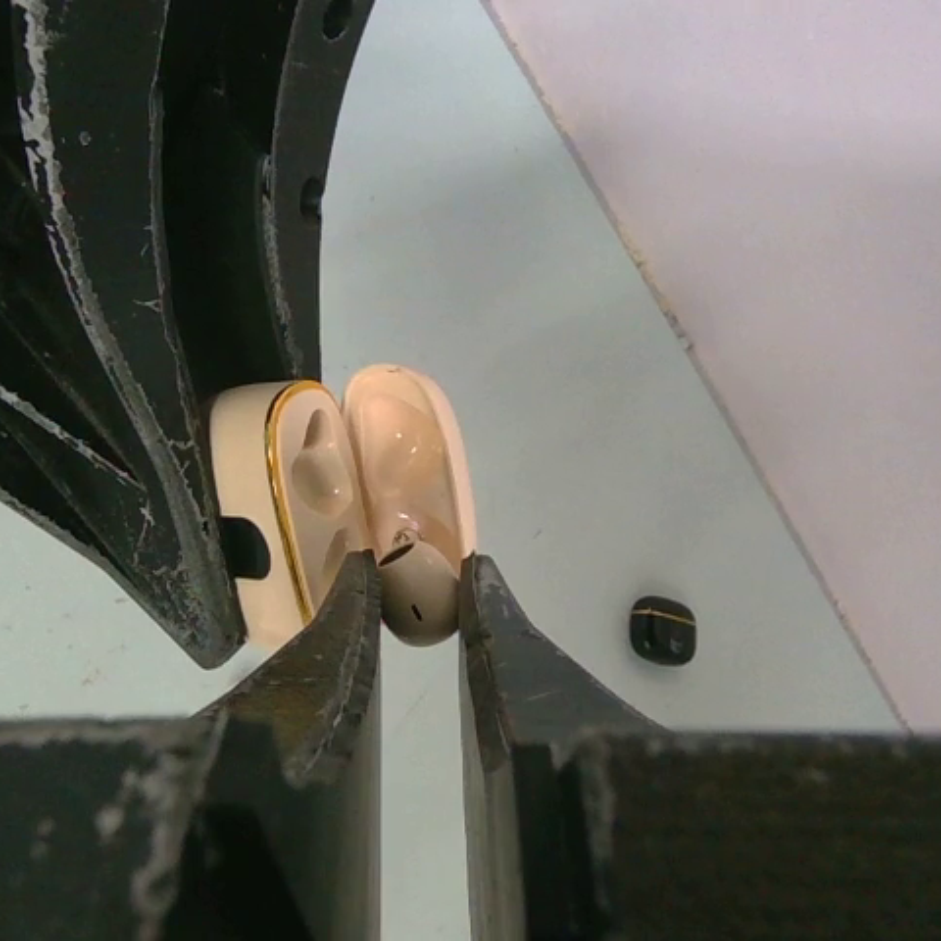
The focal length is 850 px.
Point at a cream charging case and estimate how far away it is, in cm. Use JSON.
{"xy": [285, 465], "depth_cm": 14.2}
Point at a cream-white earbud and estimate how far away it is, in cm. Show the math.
Pixel: (418, 573)
Opposite edges: (418, 540), (418, 645)
Span in pixels = 645 - 540 = 105 px
True span: about 1.8 cm
Distance = focal length * true span / span in pixels = 850 * 1.8 / 105 = 14.6 cm
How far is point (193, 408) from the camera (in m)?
0.14
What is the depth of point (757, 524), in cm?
68.6
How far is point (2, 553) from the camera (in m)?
0.38
